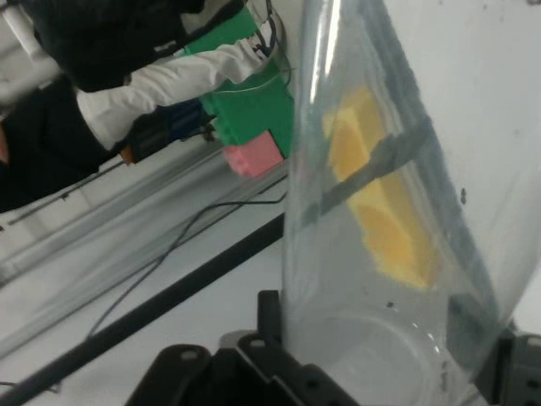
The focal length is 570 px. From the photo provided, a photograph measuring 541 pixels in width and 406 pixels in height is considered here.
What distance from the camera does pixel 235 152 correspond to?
245.1 cm

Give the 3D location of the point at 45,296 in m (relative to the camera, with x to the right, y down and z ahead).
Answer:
(-1.042, 0.436, 2.669)

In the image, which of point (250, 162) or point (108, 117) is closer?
point (108, 117)

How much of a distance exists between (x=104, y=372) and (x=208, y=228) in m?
0.936

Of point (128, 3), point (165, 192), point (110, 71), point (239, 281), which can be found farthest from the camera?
point (165, 192)

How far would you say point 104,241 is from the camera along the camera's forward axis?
307.2 centimetres

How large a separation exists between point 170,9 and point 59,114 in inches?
44.92

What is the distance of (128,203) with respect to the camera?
3.569 m

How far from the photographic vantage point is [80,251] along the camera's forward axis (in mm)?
3136

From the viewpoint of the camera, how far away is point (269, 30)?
2.091m

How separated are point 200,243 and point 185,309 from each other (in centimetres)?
64.2

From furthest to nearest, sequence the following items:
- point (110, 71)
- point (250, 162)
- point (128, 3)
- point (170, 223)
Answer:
point (170, 223) > point (250, 162) > point (110, 71) > point (128, 3)

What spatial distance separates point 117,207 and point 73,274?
838mm

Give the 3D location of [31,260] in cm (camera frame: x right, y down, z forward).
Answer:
(-144.0, 34.9, 347.3)

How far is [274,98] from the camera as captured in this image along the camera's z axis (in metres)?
2.404

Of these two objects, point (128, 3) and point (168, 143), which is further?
point (168, 143)

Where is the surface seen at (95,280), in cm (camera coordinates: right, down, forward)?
(-71.1, 31.5, 232.5)

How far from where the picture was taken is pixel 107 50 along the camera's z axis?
121.3 centimetres

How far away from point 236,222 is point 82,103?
29.13 inches

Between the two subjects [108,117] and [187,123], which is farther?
[187,123]

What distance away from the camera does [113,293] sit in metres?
2.229

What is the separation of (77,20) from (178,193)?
2134mm

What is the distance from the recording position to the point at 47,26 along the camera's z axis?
3.762ft
